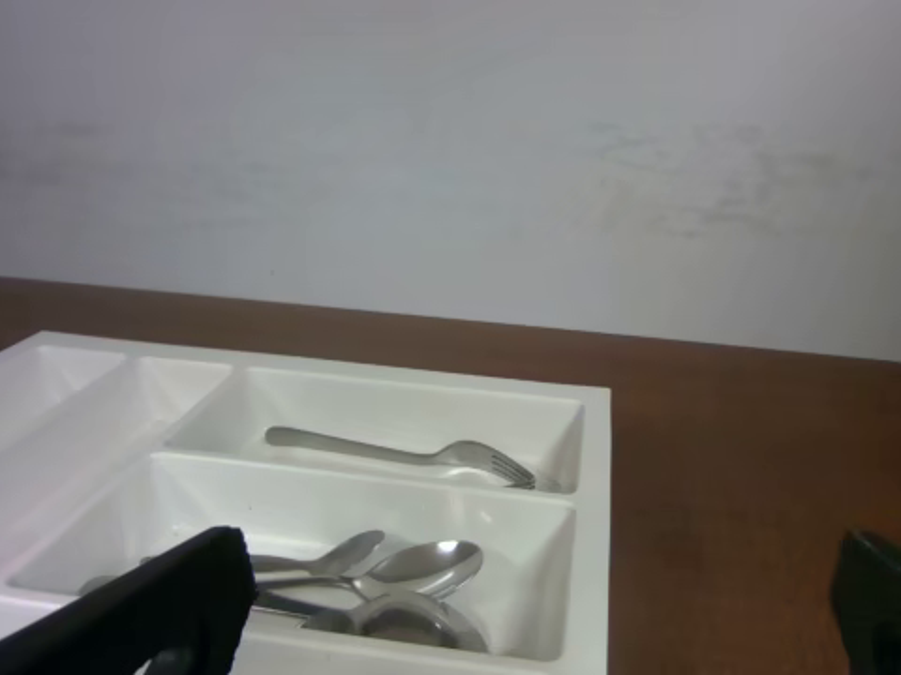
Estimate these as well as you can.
With respect to the gripper tips, the lateral displacement of the thin metal utensil at (468, 452) is 47 mm to the left.
The distance from the fingertips to the spoon at (430, 569) is 239 mm.
Projected onto the approach axis, the distance from the fingertips to the handle at (284, 437) comes to 284 mm.
The forward offset of the thin metal utensil at (468, 452) from the gripper's fingertips along the gripper's axis is 270 mm.
The left/right gap between the gripper fingers and the handle at (284, 437) measures 177 mm to the left.
